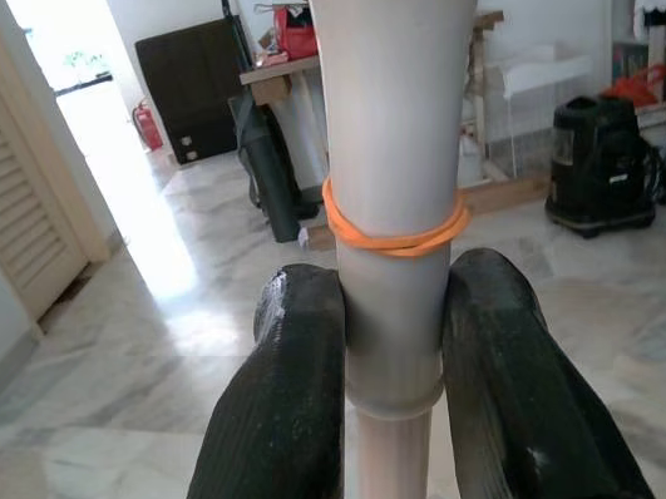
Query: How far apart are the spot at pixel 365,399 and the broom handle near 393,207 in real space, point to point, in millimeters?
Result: Roughly 46 mm in a straight line.
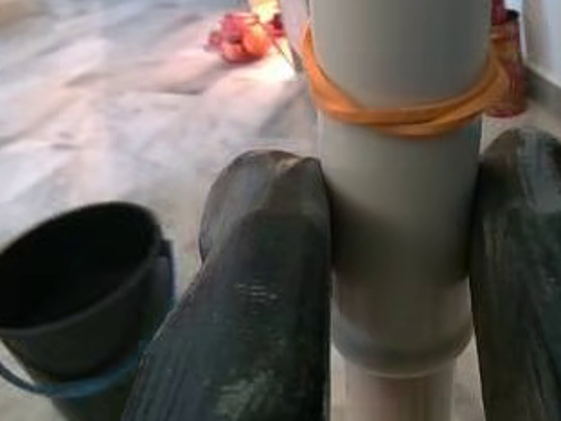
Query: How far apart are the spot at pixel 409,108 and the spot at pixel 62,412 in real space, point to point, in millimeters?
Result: Roughly 1191 mm in a straight line.
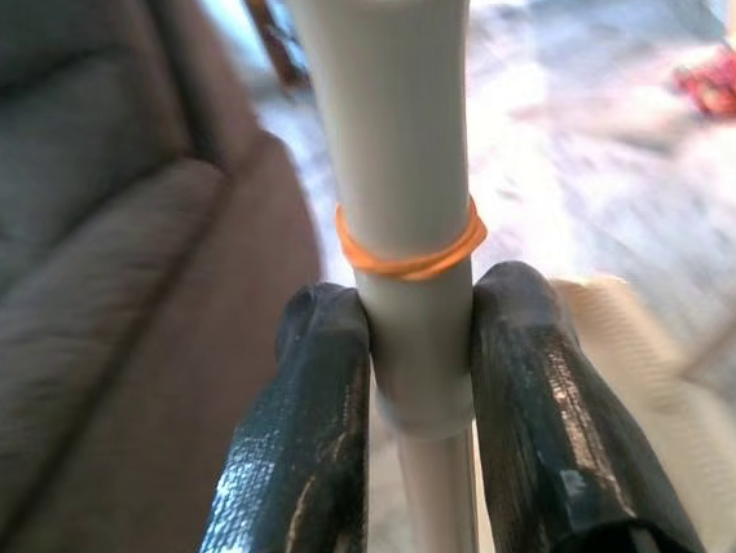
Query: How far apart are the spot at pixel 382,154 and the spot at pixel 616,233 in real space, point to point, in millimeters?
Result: Roughly 1287 mm in a straight line.
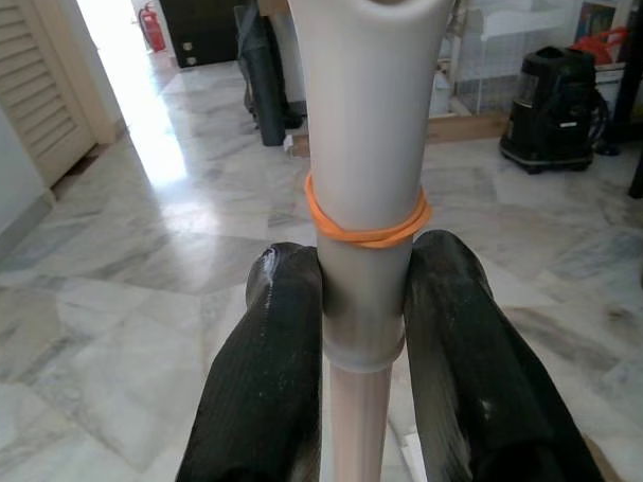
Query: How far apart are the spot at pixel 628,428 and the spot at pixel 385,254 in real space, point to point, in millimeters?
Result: Roughly 1029 mm in a straight line.
